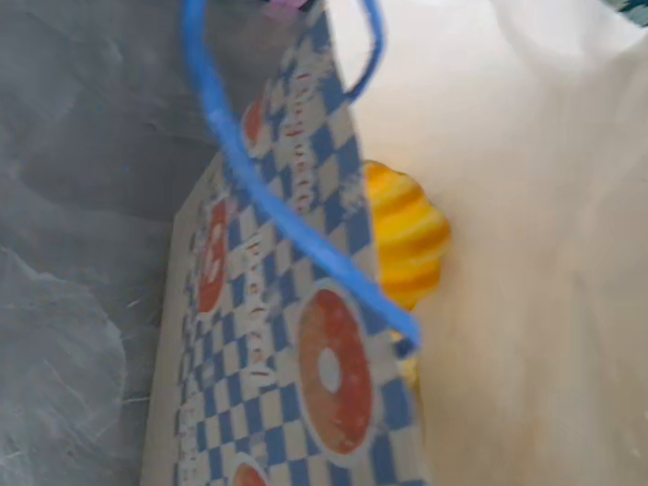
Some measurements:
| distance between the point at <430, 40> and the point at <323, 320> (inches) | 7.3 |
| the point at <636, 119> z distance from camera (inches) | 11.4 |
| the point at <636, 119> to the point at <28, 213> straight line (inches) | 14.3 |
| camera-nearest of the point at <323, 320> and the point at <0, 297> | point at <323, 320> |
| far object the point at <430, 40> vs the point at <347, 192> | point at <430, 40> |
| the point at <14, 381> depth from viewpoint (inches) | 14.3 |
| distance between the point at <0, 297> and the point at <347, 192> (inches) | 11.5 |
